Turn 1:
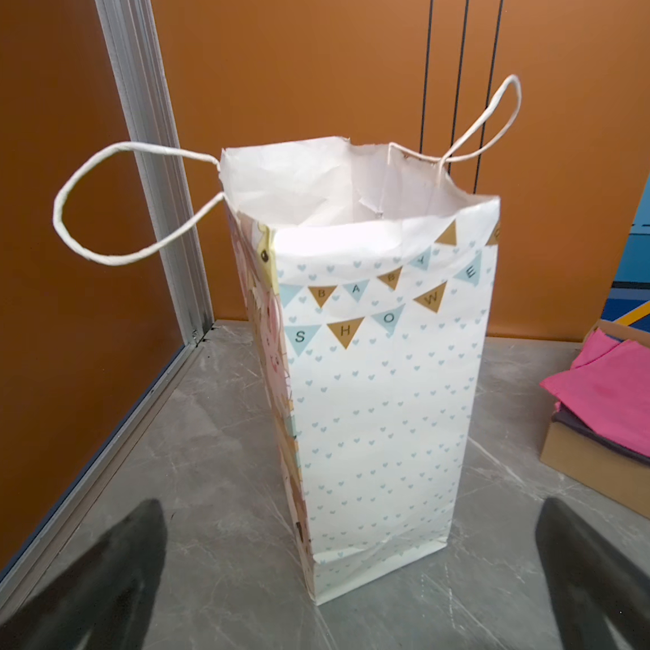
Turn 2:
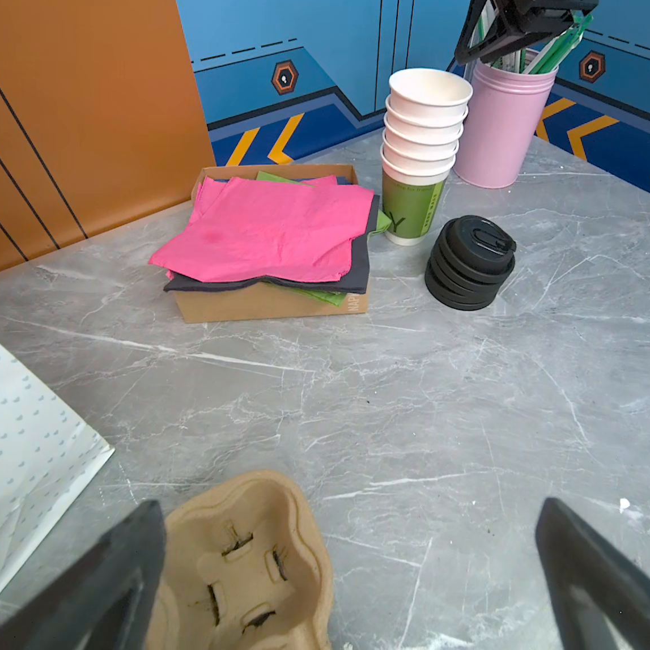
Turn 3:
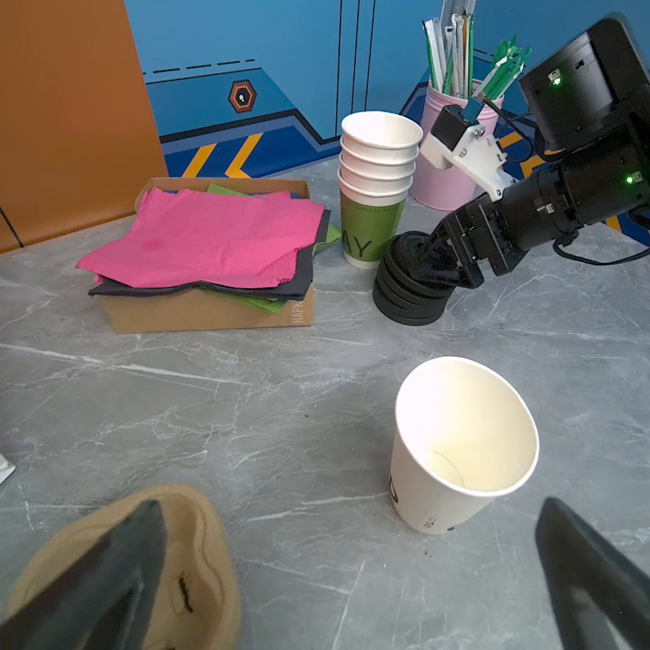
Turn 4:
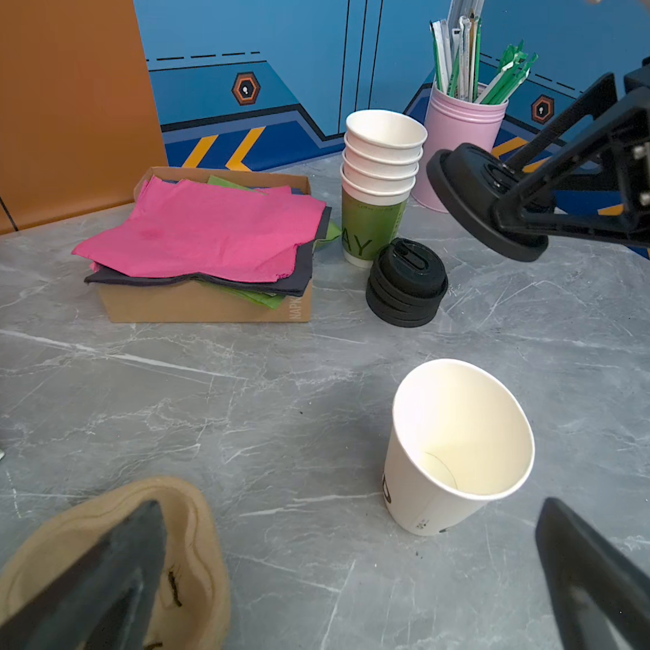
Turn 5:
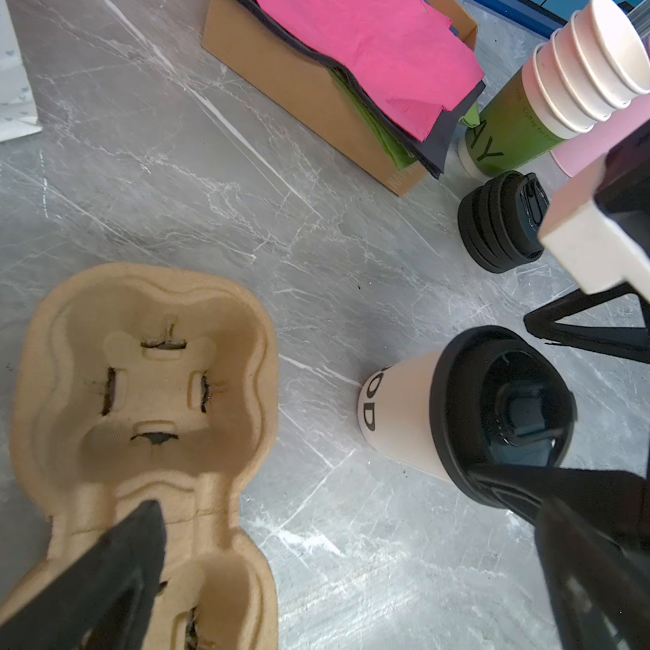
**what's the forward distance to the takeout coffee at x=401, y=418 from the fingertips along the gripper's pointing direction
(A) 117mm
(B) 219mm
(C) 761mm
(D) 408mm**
(A) 117mm

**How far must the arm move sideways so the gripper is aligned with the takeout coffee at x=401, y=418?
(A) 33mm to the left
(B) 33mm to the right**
(B) 33mm to the right

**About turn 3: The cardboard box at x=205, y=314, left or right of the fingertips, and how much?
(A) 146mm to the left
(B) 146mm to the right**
(A) 146mm to the left

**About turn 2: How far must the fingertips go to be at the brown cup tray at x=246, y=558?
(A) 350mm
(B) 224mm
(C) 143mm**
(B) 224mm

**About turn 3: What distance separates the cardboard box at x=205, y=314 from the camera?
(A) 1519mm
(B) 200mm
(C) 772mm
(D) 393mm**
(D) 393mm

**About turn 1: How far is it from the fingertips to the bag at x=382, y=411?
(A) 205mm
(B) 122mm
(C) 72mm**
(B) 122mm

